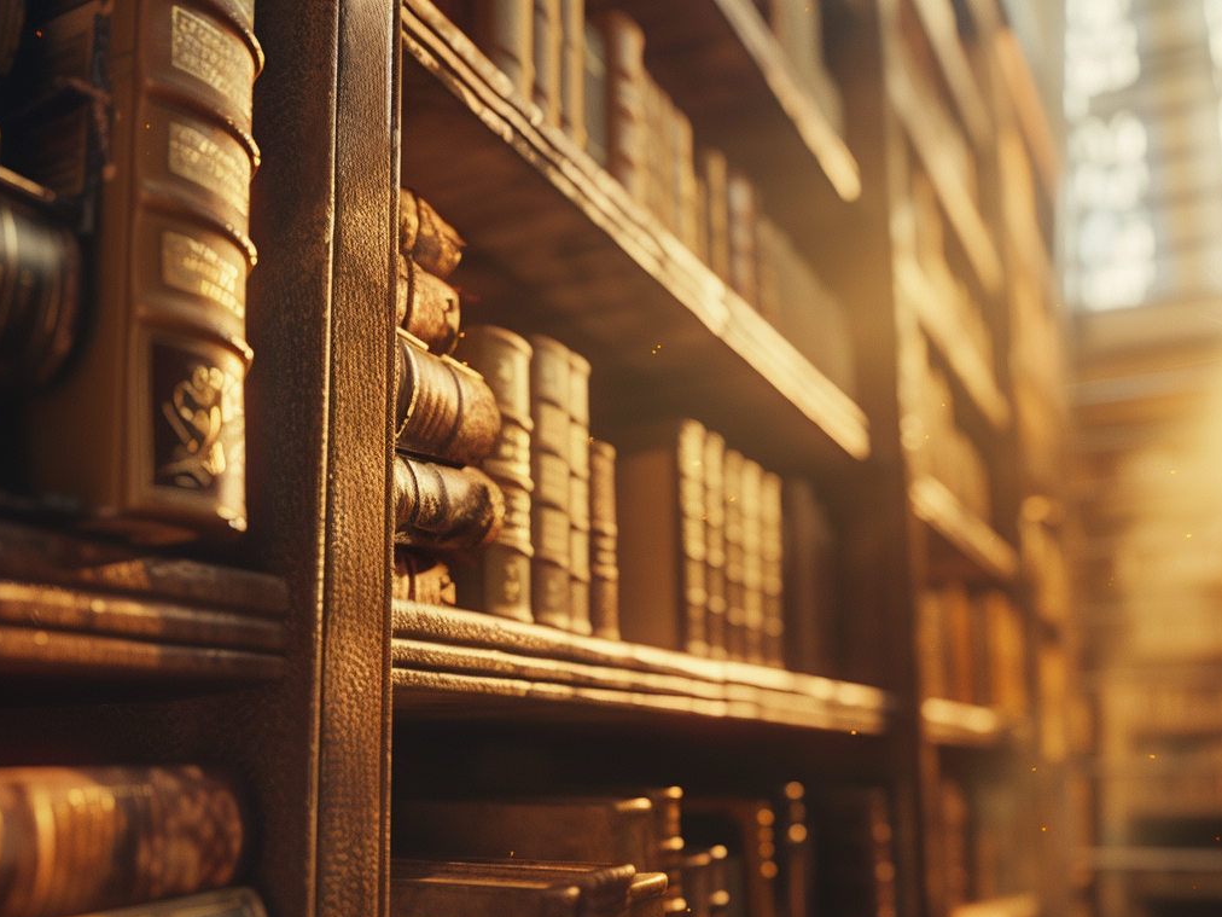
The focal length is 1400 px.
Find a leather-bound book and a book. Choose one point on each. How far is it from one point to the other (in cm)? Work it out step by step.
Leather-bound book: pixel (552, 482), depth: about 125.3 cm
Book: pixel (510, 474), depth: about 118.1 cm
Offset in the image plane: about 3.2 cm
Depth offset = 125.3 - 118.1 = 7.2 cm
Distance = sqrt(offset in the image plane^2 + depth offset^2) = sqrt(3.2^2 + 7.2^2) = 7.9 cm
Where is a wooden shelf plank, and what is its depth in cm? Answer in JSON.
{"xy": [603, 674], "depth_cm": 122.2}
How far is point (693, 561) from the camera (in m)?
1.520
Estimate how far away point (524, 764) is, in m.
1.671
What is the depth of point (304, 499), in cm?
89.4
